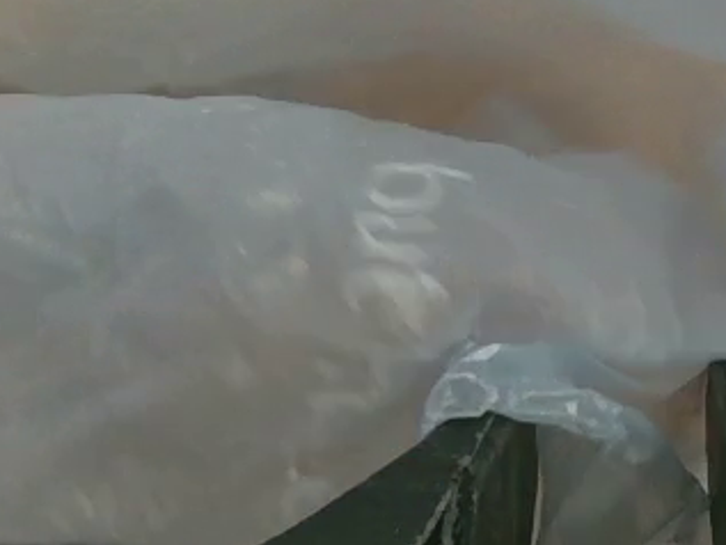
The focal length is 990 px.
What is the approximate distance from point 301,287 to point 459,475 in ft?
0.210

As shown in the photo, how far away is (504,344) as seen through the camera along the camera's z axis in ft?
0.480

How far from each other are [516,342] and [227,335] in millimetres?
45

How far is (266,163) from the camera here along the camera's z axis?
0.552ft

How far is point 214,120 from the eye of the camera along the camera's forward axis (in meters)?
0.175

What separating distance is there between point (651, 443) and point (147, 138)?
3.79 inches

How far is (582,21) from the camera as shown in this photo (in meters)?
0.188

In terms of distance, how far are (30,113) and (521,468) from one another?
4.38 inches

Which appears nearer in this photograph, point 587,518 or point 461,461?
point 461,461

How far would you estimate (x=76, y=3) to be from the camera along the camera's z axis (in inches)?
8.42

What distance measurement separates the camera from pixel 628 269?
0.503 ft

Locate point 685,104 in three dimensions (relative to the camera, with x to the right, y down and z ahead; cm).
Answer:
(6.3, -3.3, 18.6)

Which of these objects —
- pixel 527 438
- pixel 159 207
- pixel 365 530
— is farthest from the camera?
pixel 159 207

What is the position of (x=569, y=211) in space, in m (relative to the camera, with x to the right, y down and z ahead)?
(0.033, -0.010, 0.159)

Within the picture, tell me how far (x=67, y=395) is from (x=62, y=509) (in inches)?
0.69

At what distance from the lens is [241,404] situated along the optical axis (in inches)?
6.32

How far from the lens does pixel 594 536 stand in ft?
0.450

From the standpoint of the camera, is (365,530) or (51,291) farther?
(51,291)

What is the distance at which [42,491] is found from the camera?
170 mm

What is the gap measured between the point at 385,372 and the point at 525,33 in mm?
78

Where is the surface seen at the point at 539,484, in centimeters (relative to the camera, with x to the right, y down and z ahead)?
(2.4, 2.9, 13.5)

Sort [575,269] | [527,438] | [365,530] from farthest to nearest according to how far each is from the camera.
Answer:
[575,269] > [527,438] > [365,530]
